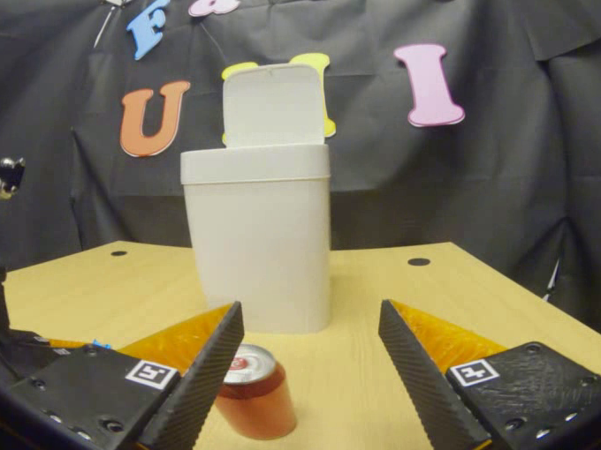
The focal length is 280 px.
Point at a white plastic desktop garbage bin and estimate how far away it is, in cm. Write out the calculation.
Location: (255, 182)
Edges: (185, 200), (329, 198)
Span in pixels = sqrt((329 - 185)^2 + (200 - 198)^2) = 144 px
True span: about 19.0 cm
Depth = focal length * true span / span in pixels = 280 * 19.0 / 144 = 36.9 cm
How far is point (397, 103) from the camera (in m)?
0.756
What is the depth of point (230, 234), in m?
0.345
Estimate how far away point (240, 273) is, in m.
0.350
